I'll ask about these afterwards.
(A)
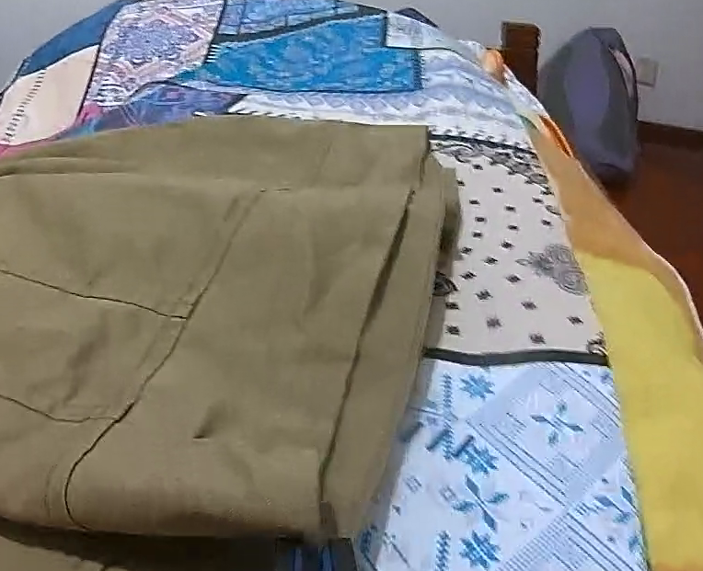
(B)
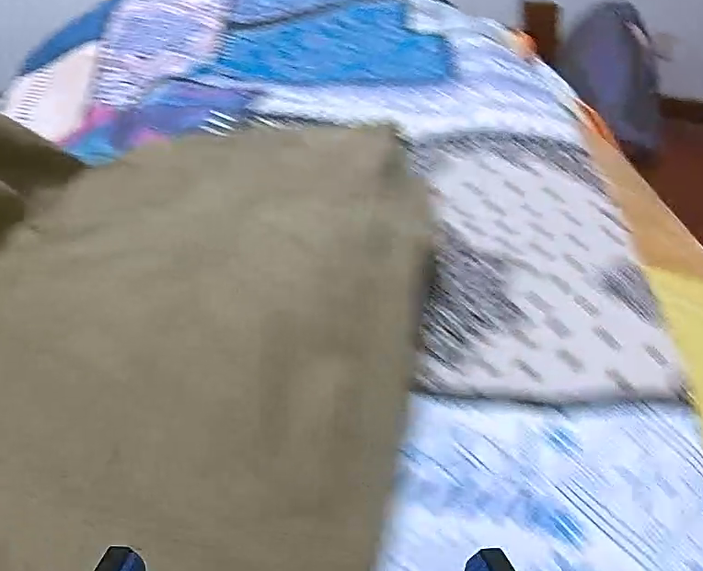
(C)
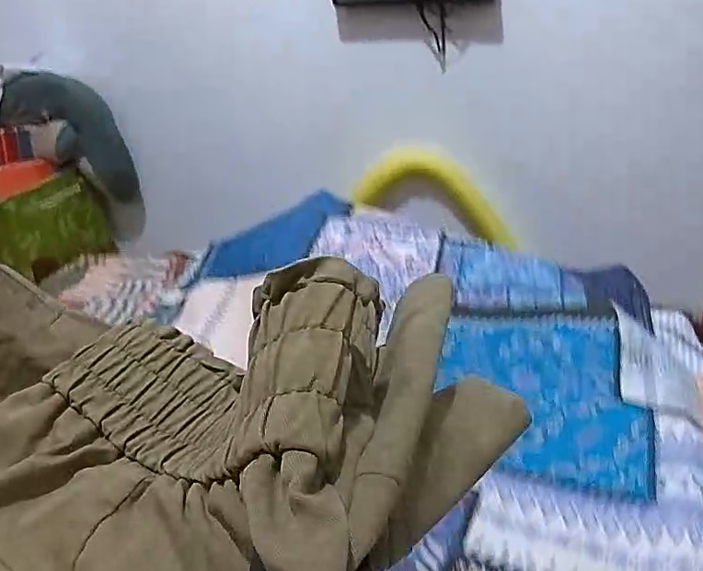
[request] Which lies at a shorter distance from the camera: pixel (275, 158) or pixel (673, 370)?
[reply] pixel (673, 370)
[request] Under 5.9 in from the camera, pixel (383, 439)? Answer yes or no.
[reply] yes
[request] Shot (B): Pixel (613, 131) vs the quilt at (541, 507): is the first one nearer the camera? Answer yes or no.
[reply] no
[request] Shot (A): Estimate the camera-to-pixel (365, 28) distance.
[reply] 25.3 in
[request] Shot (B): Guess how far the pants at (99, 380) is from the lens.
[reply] 6.5 in
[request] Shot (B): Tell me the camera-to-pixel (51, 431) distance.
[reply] 6.0 in
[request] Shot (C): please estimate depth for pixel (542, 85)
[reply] 52.3 in
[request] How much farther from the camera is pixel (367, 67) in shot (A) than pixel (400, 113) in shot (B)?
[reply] 5.7 in
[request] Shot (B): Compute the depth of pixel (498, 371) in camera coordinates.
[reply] 8.5 in
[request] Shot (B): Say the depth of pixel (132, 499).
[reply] 5.5 in
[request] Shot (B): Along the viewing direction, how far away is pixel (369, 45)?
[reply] 20.5 in
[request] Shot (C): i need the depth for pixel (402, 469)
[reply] 4.2 in
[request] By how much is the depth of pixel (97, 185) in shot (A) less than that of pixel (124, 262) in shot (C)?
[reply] 35.3 in
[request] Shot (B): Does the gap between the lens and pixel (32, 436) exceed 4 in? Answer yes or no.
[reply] yes
